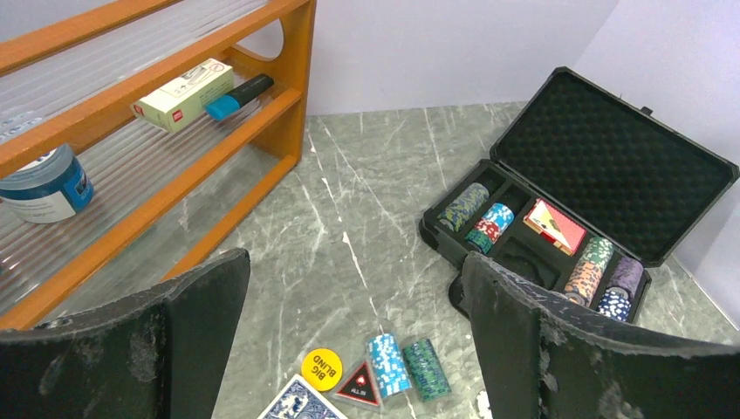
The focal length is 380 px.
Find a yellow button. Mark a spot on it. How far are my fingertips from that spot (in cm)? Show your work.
Where the fingertips would meet: pixel (353, 256), depth ~ 14.9 cm
Yellow button: pixel (322, 362), depth ~ 46.6 cm
Forward = object depth - fingertip depth = 46.6 - 14.9 = 31.7 cm
Right of the fingertips ~ -5.2 cm
Down from the fingertips ~ 17.0 cm
Distance = sqrt(forward**2 + right**2 + down**2) = sqrt(31.7**2 + (-5.2)**2 + 17.0**2) = 36.3 cm
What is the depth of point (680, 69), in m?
0.696
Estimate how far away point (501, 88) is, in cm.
87.2
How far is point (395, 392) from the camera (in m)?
0.436
